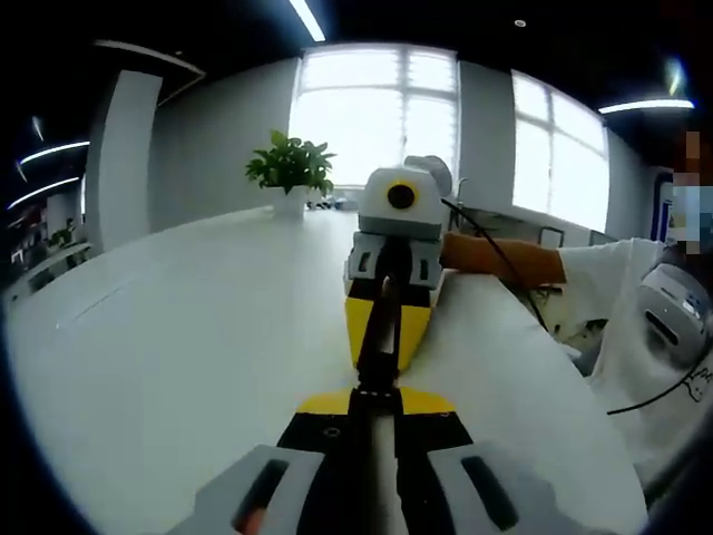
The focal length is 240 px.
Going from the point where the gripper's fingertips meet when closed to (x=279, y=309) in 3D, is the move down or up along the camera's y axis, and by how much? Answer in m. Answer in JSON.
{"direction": "up", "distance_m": 0.023}

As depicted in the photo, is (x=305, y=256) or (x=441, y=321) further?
(x=305, y=256)

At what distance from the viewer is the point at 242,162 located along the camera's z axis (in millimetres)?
2049

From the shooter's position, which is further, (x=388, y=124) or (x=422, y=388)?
(x=388, y=124)

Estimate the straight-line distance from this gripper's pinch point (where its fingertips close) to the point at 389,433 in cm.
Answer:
3.8

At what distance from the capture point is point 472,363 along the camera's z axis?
15.2cm

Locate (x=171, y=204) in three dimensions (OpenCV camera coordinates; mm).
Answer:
(-2620, -1008, 2220)

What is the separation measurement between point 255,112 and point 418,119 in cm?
172.4

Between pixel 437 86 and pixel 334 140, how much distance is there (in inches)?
49.11

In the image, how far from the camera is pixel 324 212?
1078mm

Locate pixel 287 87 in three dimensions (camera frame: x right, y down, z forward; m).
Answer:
(-0.833, -2.028, 1.767)

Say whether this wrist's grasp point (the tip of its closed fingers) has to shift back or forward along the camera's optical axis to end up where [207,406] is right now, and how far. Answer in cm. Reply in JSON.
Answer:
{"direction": "back", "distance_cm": 2.7}

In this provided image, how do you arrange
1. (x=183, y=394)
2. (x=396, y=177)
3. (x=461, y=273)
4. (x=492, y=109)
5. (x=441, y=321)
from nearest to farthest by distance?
(x=183, y=394), (x=396, y=177), (x=441, y=321), (x=461, y=273), (x=492, y=109)

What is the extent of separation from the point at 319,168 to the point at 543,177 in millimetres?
2345

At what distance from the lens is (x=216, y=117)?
1.84 meters

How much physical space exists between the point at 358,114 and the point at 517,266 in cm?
236.8

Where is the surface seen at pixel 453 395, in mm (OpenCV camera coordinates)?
(53, 70, 125)

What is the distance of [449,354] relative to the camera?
0.16 meters

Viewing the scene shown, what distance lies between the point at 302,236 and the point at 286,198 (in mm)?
408

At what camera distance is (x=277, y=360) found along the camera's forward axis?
14.5 centimetres

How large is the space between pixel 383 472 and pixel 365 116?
8.394ft

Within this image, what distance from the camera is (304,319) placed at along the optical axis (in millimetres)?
198

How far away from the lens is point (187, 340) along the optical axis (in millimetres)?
146

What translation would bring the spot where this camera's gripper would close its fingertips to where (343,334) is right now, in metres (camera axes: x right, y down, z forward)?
(-0.016, -0.007, 0.057)

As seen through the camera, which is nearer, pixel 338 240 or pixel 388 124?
pixel 338 240

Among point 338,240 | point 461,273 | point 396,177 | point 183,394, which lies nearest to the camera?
point 183,394

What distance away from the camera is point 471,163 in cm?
191.3
